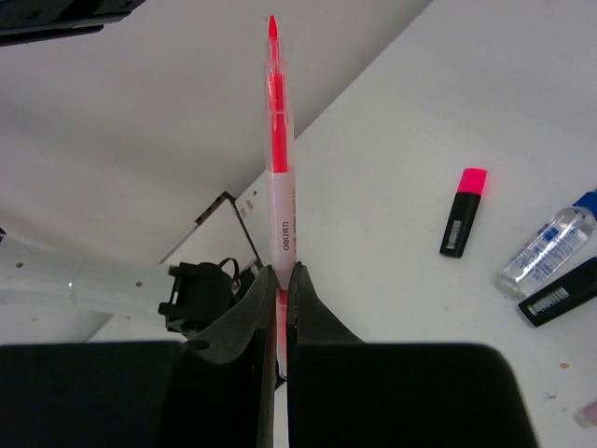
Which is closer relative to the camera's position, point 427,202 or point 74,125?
point 427,202

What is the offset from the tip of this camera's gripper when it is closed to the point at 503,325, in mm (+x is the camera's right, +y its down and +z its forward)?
(190, 71, 184)

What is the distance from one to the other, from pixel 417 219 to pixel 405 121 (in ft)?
0.559

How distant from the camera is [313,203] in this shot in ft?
1.878

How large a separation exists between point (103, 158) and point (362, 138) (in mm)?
437

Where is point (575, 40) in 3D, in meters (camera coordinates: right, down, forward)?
(0.320, -0.216, 0.424)

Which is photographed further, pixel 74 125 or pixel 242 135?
pixel 242 135

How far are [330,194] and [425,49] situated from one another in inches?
11.09

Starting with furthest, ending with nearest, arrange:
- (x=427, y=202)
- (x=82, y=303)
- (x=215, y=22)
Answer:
(x=215, y=22) → (x=427, y=202) → (x=82, y=303)

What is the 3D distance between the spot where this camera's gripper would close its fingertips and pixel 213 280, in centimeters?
30.5

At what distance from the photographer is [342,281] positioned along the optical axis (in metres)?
0.468

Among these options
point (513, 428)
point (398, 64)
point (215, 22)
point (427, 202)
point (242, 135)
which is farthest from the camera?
point (242, 135)

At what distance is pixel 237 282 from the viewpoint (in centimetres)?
58.5

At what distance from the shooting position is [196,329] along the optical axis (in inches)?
16.49

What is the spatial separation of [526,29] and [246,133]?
1.500 ft

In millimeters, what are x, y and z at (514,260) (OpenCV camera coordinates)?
(195, 31, 333)

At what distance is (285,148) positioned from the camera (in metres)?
0.117

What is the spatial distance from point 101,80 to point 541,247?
617mm

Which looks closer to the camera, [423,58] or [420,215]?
[420,215]

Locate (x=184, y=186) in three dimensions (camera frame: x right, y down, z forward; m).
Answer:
(-0.223, -0.078, 0.708)

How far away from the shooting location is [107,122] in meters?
0.595

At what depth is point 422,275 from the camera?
15.96 inches

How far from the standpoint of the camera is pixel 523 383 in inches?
11.99

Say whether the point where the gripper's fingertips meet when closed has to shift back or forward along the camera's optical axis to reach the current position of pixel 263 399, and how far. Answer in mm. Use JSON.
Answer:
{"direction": "back", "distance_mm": 80}

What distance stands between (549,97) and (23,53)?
0.677 metres

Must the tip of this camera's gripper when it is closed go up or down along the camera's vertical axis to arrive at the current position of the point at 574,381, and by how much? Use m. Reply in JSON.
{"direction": "down", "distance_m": 0.102}

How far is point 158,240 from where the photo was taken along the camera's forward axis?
2.487ft
